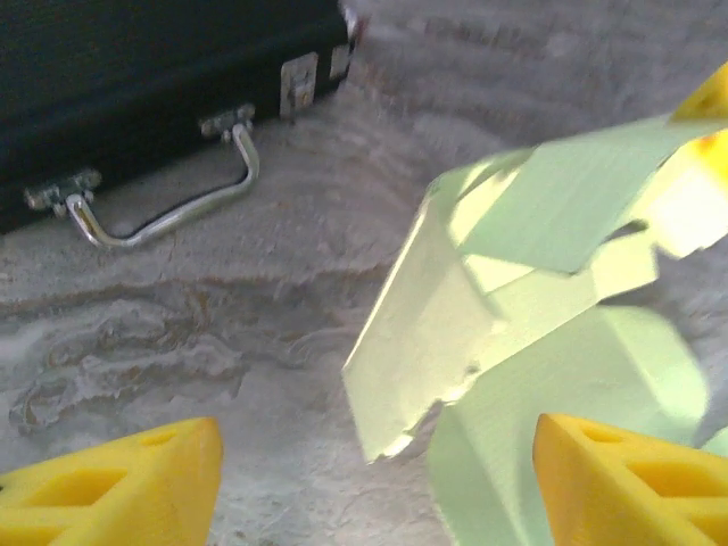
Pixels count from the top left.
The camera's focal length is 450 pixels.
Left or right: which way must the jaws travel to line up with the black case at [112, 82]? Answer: Left.
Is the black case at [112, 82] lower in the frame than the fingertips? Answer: No.
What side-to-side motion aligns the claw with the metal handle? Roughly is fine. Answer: Left: 101 millimeters.
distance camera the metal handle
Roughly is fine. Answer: 260 millimeters.
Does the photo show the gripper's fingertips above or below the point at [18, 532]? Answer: Above.
